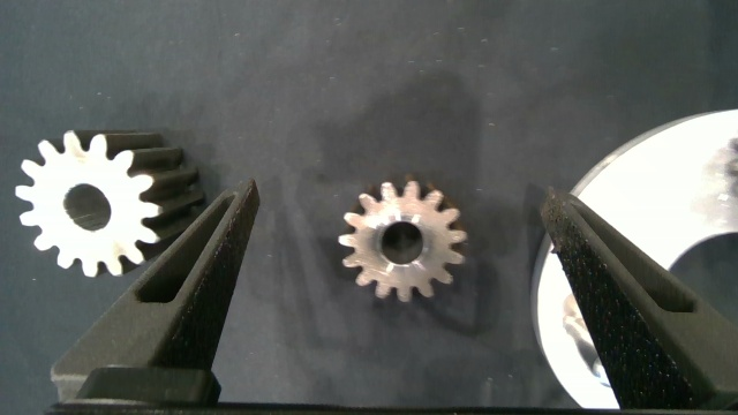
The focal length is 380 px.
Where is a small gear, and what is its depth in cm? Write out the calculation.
Position in the image: (400, 218)
Opposite edges: (394, 287), (413, 181)
Size in the image = sqrt((413 - 394)^2 + (287 - 181)^2) = 108 px
Real size ≈ 3.8 cm
Depth = focal length * real size / size in the image = 380 * 3.8 / 108 = 13.4 cm
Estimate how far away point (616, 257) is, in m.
0.090
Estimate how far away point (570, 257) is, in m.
0.106
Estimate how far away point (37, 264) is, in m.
0.165
